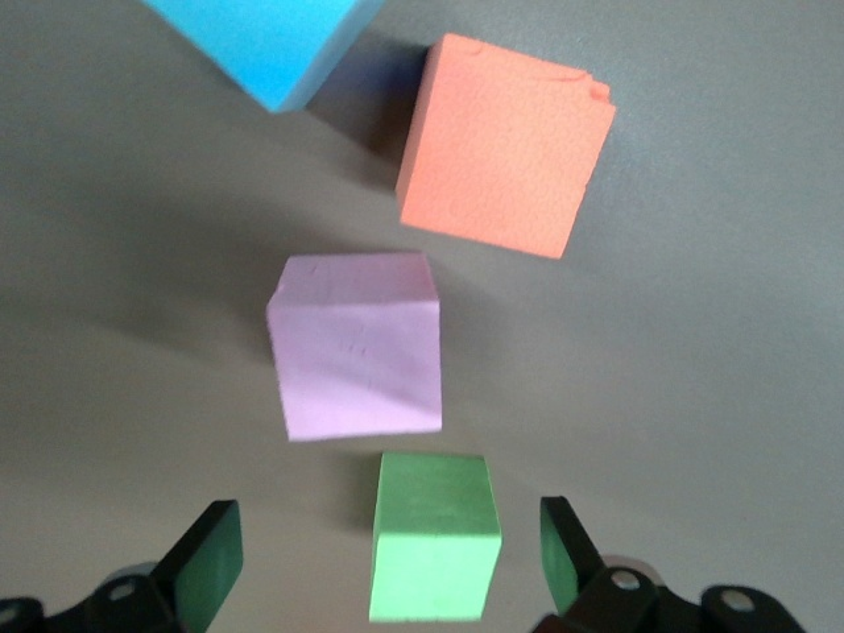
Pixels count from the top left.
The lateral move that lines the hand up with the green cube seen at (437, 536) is 17mm to the right.
